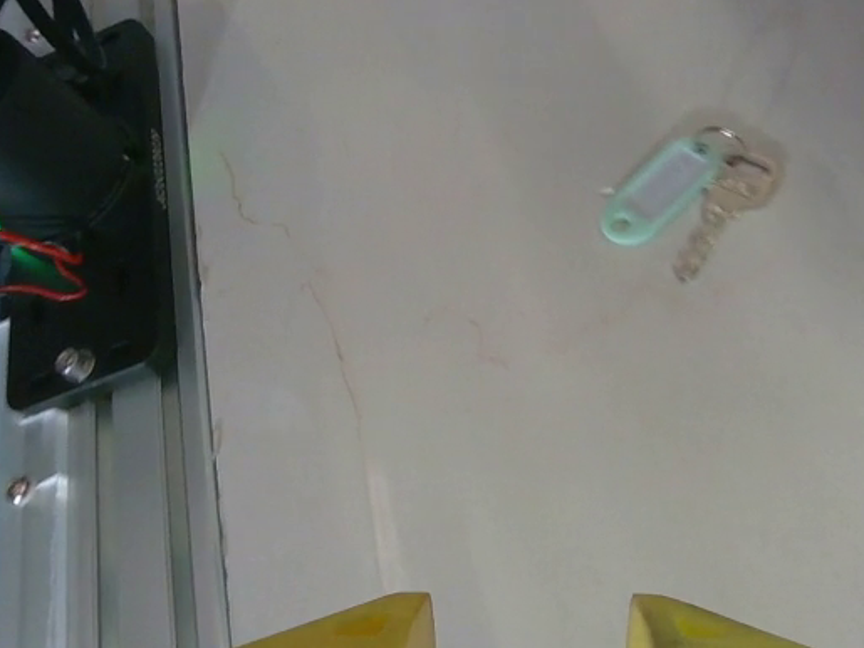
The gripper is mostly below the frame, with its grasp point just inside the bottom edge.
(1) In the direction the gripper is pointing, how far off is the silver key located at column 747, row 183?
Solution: About 6.4 inches.
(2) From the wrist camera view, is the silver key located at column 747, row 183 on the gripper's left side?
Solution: No.
